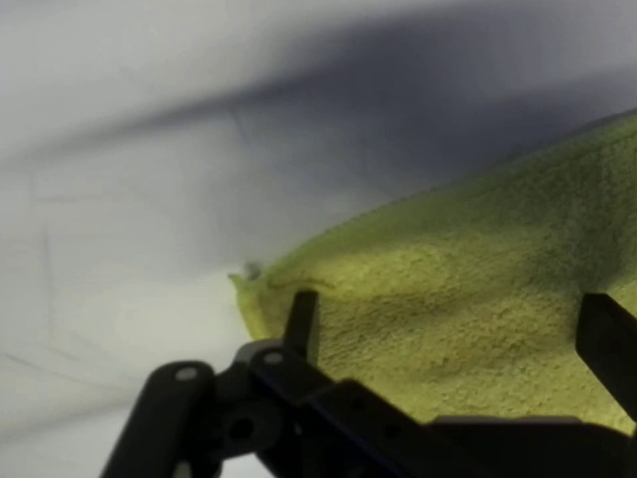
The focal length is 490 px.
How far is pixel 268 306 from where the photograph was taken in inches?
6.39

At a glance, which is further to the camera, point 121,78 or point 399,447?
point 121,78

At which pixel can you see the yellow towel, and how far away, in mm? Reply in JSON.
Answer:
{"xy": [462, 358], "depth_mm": 167}

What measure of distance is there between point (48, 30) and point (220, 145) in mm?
52

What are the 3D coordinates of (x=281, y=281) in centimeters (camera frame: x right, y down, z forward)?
(-1.2, 1.4, 15.9)

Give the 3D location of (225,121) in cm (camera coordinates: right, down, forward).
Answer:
(-2.7, -3.4, 14.3)

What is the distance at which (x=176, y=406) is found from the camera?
98mm

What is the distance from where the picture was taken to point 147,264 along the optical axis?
159 mm

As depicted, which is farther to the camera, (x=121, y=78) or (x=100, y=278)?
(x=100, y=278)

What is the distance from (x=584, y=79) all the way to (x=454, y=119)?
0.04 meters

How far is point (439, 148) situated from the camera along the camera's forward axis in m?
0.14

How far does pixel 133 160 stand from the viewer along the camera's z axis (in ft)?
0.48

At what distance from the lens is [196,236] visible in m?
0.15

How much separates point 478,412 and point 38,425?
6.25 inches

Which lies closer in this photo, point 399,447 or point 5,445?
point 399,447

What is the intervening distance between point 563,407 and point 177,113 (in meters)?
0.17

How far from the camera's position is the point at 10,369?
175mm

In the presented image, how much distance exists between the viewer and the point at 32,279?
0.532ft
